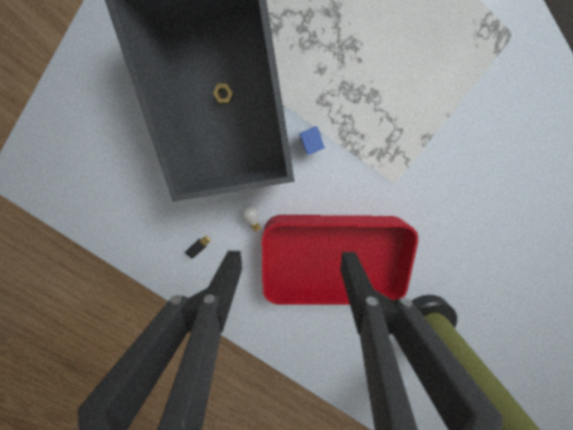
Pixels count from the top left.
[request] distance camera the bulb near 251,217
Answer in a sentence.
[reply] Relative to the camera, the bulb near 251,217 sits at a depth of 31.5 cm.
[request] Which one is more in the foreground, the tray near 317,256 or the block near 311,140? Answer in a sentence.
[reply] Out of the tray near 317,256 and the block near 311,140, closest to the camera is the block.
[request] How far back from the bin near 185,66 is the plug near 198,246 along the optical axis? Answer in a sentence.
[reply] How much farther the plug near 198,246 is than the bin near 185,66 from the camera: 7.2 cm.
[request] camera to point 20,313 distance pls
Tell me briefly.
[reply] Point 20,313 is at a depth of 129.9 cm.
